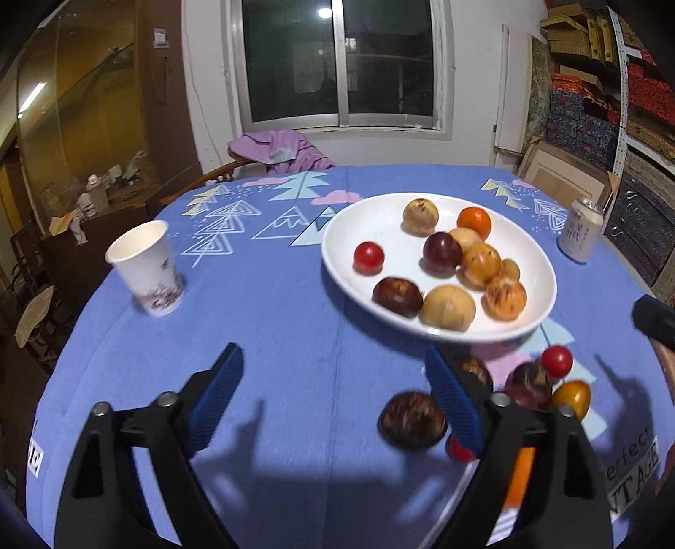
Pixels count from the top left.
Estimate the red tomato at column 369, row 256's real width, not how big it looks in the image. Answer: 29 mm.
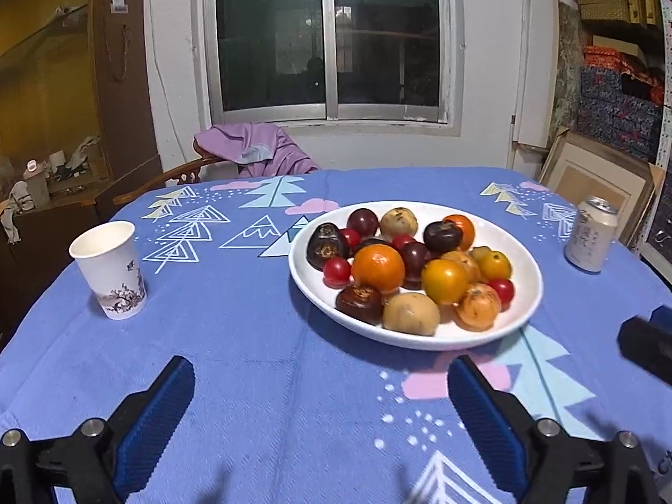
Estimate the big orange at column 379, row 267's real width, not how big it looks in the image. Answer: 46 mm.
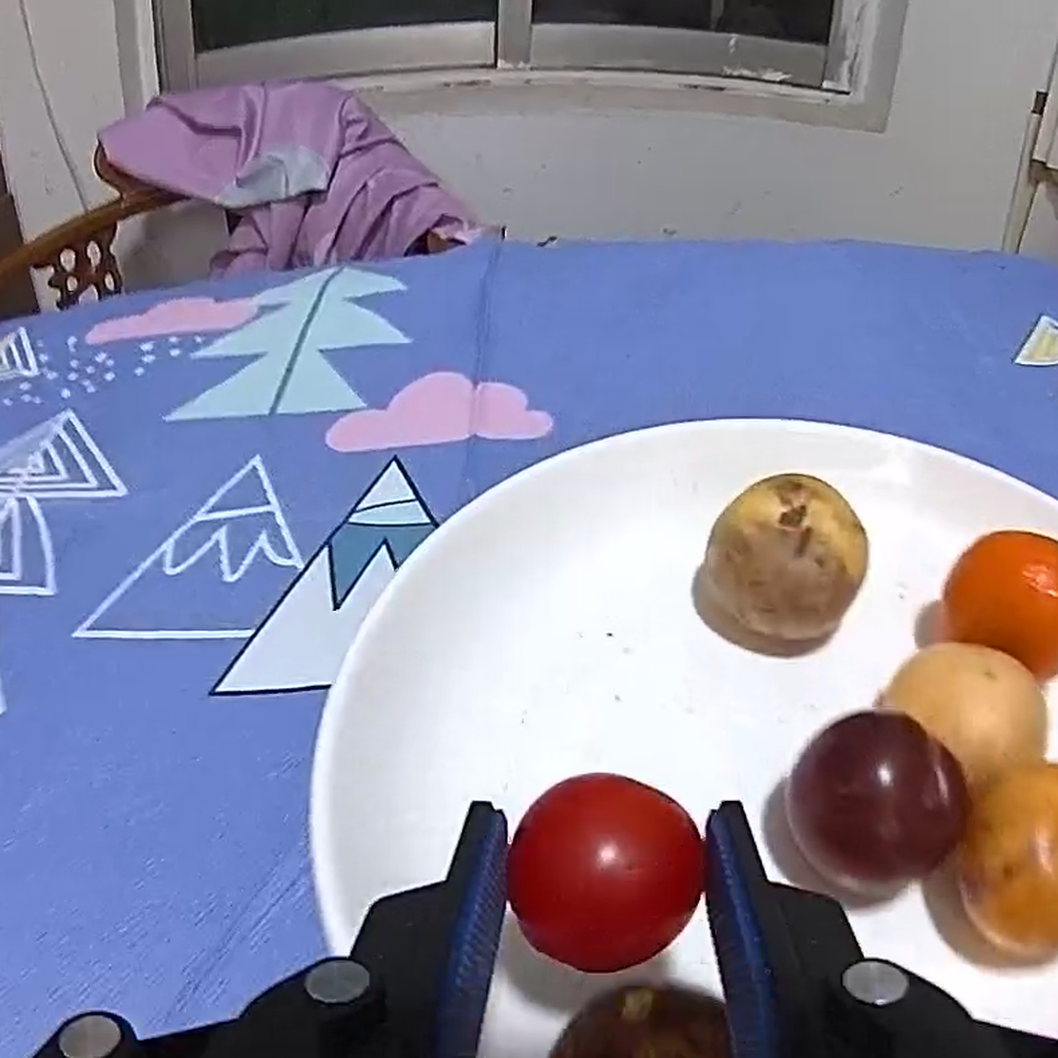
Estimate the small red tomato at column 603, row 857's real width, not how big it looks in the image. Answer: 28 mm.
